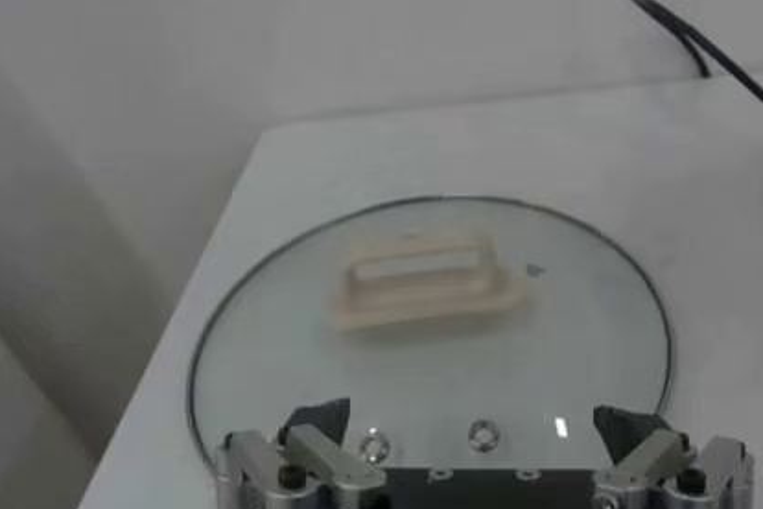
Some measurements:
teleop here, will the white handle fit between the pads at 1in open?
No.
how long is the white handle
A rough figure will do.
4in.
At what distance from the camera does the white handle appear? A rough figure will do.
13in.
